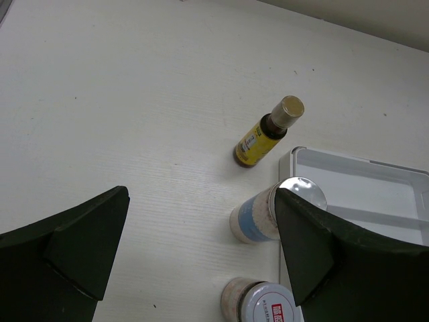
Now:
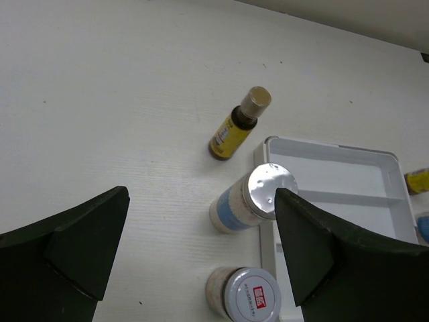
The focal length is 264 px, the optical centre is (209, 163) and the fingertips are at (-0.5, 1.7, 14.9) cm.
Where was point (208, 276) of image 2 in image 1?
[224, 285]
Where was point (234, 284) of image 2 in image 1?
[253, 298]
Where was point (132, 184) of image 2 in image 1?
[154, 185]
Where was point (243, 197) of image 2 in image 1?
[269, 210]
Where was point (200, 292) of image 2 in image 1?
[215, 300]
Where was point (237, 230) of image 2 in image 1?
[258, 241]
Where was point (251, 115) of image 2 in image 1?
[281, 125]
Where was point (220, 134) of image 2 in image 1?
[247, 141]
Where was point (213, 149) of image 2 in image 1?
[238, 155]
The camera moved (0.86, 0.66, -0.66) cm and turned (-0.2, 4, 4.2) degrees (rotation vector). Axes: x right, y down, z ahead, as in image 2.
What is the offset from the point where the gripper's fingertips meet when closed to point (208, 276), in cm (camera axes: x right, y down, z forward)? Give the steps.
Same point in image 1: (224, 285)
Lens distortion: small
Corrected for the turn = (224, 285) rotated by (0.2, -4, -4.2) degrees = (214, 283)
Parallax in y = 283 - 276 = 7 px, too small to triangulate
Depth ≈ 36.0 cm
Right of the camera = (x - centre x) · depth / focal length = (208 - 209) · 36.0 / 264 = -0.1 cm
Down from the camera = (y - centre y) · depth / focal length = (276 - 163) · 36.0 / 264 = 15.4 cm
Offset = (right, down, depth) - fingertips = (-0.1, 15.4, 36.0) - (-0.5, 1.7, 14.9) = (0.4, 13.7, 21.1) cm
Between the fingers? no
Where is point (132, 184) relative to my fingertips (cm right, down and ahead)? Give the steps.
Same point in image 1: (154, 185)
Lens distortion: small
Corrected for the turn = (154, 185) rotated by (0.2, -4, -4.2) degrees = (136, 189)
Parallax in y = 189 - 184 = 5 px, too small to triangulate
Depth ≈ 37.7 cm
Right of the camera = (x - centre x) · depth / focal length = (132 - 209) · 37.7 / 264 = -11.0 cm
Down from the camera = (y - centre y) · depth / focal length = (184 - 163) · 37.7 / 264 = 3.0 cm
Offset = (right, down, depth) - fingertips = (-11.0, 3.0, 37.7) - (-0.5, 1.7, 14.9) = (-10.5, 1.3, 22.8) cm
Between the fingers? no
